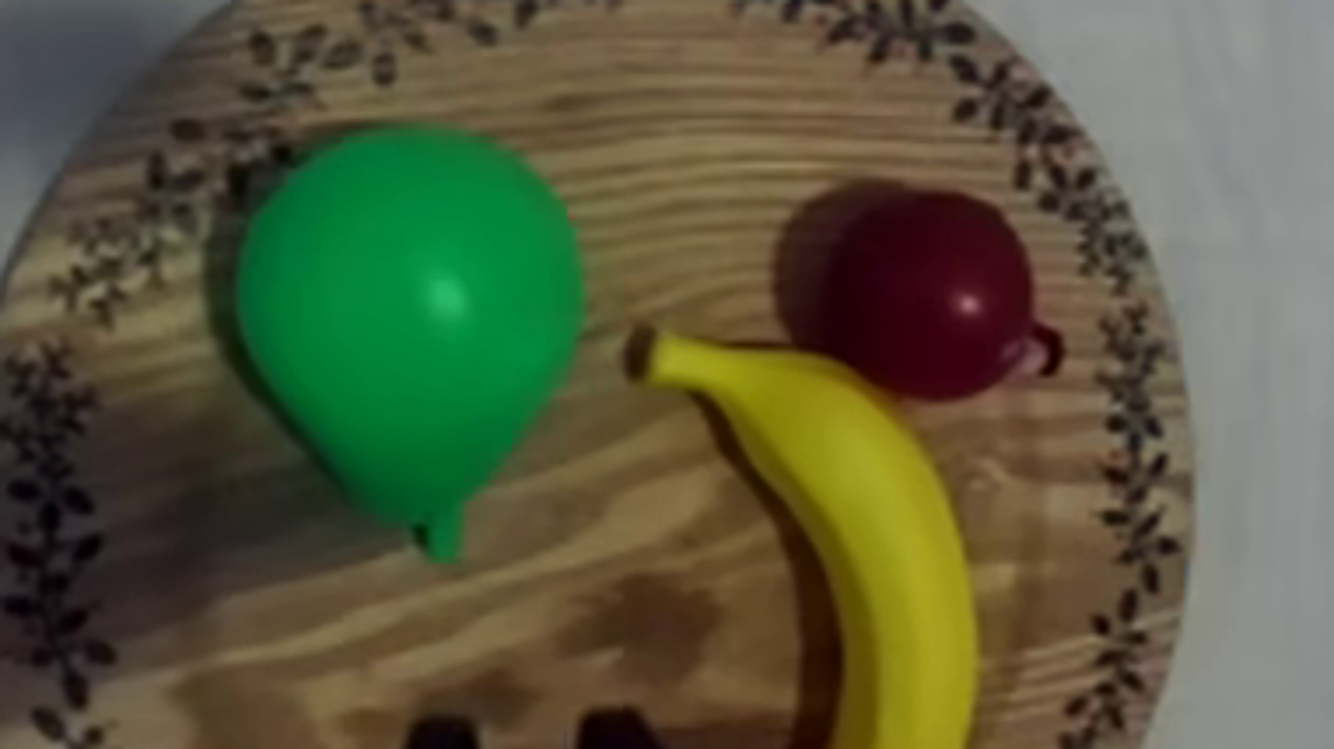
How wide should I open the fingers to get around the pear? [cm]

7.0

How far into the scene is the pear, counting from the camera? [cm]

25.7

